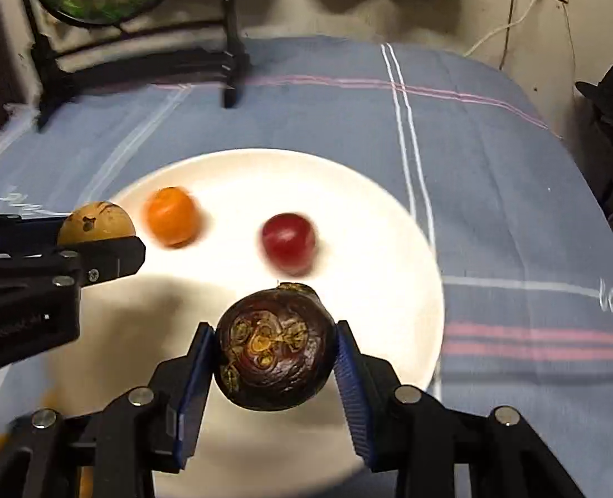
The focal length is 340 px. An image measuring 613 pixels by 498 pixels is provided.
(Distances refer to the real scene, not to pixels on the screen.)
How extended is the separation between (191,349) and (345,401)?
0.162 ft

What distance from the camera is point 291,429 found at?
0.554ft

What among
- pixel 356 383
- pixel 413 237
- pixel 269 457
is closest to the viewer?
pixel 356 383

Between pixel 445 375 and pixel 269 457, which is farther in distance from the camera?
pixel 445 375

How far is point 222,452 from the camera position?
157 mm

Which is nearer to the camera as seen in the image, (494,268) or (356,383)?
(356,383)

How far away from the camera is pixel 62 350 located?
0.168 m

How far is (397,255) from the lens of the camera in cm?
22.4

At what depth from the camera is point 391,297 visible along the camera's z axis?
8.40 inches

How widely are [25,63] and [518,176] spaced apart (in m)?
1.826

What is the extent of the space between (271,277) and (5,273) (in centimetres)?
17.6

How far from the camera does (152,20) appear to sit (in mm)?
901

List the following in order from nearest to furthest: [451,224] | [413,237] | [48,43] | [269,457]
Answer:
[269,457]
[413,237]
[451,224]
[48,43]

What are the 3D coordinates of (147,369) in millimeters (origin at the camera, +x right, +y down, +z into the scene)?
(-98, 76, 188)

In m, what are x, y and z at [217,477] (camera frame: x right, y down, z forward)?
(-0.041, 0.113, 0.138)

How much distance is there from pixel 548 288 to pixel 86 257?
0.290m

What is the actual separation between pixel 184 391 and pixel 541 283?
253 millimetres

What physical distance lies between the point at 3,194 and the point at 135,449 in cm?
44.7

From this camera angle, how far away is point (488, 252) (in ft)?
0.782

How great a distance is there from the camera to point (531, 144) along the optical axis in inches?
13.05

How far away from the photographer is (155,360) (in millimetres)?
192

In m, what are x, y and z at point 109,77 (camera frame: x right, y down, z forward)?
(-0.308, -0.275, 0.430)

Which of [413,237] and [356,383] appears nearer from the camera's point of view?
[356,383]
